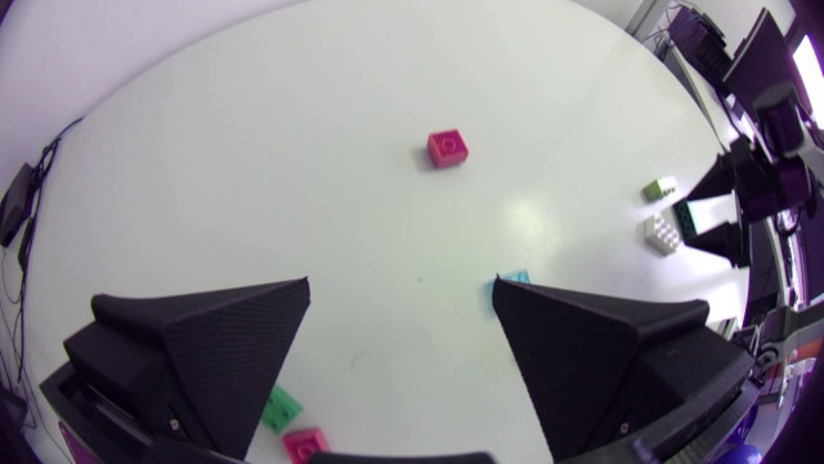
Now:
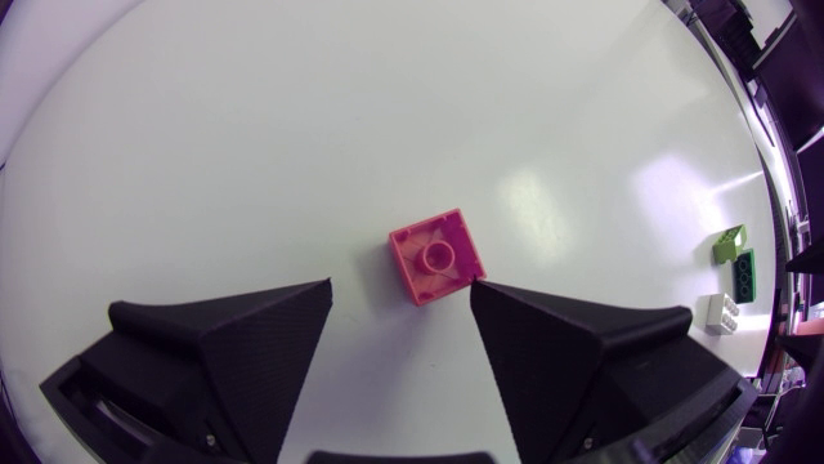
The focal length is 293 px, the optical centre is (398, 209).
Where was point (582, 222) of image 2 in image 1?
[523, 150]
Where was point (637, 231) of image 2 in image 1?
[563, 161]
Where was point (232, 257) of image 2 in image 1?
[351, 149]
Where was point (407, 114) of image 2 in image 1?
[434, 99]
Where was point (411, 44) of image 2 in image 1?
[436, 70]
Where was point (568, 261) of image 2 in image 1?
[515, 165]
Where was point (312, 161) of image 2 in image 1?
[392, 114]
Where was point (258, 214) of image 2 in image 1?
[366, 132]
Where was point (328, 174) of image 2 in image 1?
[400, 119]
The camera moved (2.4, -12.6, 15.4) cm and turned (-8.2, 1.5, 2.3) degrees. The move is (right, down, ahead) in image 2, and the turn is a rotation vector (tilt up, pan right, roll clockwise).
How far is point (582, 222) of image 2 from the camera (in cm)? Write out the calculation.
Same point in image 1: (523, 150)
Lens distortion: too large to triangulate
Depth ~ 14.8 cm
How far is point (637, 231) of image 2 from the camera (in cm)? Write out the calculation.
Same point in image 1: (563, 161)
Lens distortion: too large to triangulate
Depth ~ 15.1 cm
